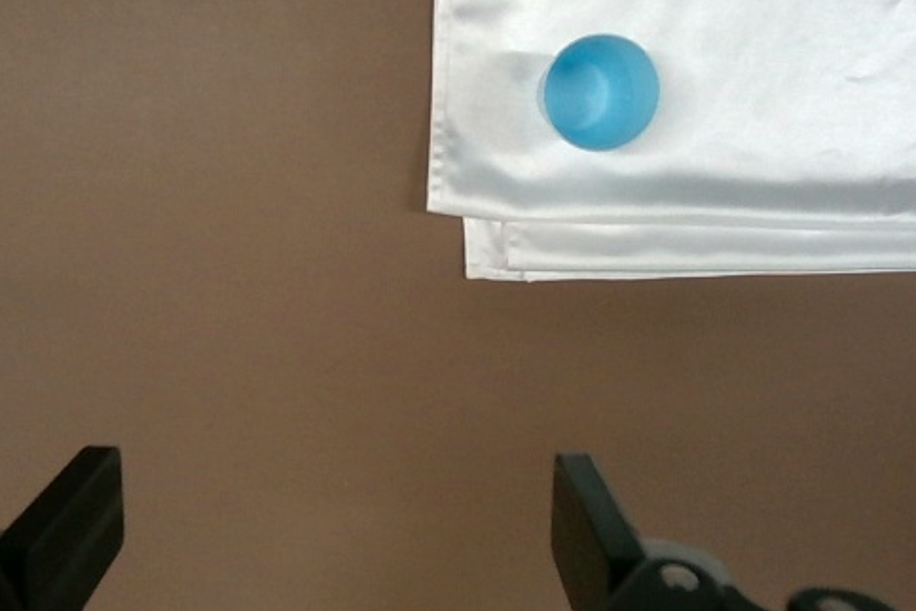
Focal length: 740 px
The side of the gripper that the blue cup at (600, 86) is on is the right.
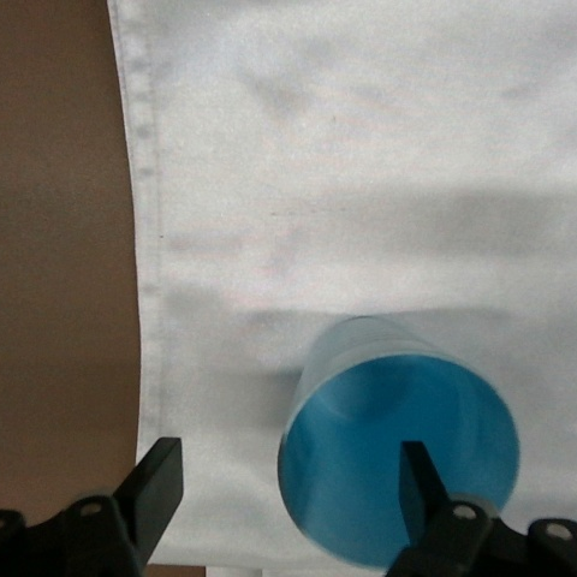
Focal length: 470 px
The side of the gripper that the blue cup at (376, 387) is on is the right.
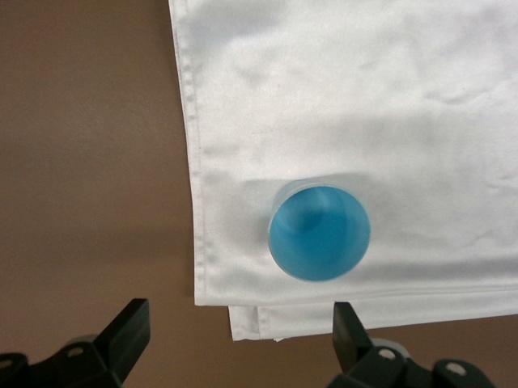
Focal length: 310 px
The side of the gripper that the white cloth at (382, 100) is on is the right.
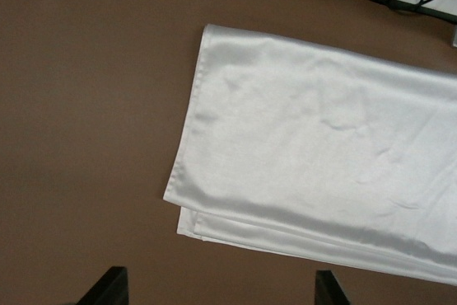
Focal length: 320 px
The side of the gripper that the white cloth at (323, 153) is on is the right.
